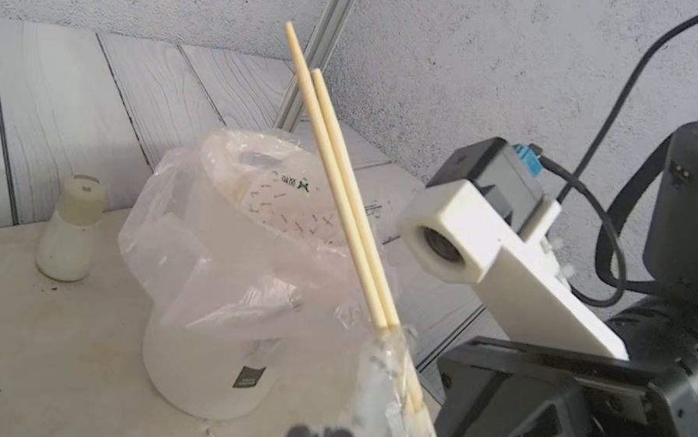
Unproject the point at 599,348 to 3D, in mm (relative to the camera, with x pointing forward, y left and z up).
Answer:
(196, -86, -41)

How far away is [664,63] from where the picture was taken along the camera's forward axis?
25.27 inches

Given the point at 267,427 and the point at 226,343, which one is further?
the point at 267,427

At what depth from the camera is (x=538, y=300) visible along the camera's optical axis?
19.5cm

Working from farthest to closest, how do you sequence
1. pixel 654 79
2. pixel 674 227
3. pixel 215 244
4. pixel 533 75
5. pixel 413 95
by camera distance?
1. pixel 413 95
2. pixel 533 75
3. pixel 654 79
4. pixel 215 244
5. pixel 674 227

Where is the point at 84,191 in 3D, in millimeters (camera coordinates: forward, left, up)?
(562, 300, 28)

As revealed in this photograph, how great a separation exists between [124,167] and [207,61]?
189 mm

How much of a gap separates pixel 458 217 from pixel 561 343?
0.208 ft

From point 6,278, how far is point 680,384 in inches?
24.20

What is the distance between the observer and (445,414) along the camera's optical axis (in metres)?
0.211

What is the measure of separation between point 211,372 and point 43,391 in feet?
0.522

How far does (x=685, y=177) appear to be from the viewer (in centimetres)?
21.2

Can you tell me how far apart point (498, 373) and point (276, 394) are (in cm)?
47.9

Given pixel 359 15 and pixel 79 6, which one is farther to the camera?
pixel 359 15

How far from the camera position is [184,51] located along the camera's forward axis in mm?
685

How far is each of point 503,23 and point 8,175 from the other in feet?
2.231

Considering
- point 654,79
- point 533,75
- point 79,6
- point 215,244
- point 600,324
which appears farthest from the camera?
point 533,75

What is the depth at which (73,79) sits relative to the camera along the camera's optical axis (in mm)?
581

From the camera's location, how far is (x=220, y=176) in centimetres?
52.6

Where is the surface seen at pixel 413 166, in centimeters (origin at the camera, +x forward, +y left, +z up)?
(84.5, -10.2, 8.1)

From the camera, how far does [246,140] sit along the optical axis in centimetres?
56.4

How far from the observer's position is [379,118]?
0.862 m

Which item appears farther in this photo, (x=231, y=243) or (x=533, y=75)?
(x=533, y=75)
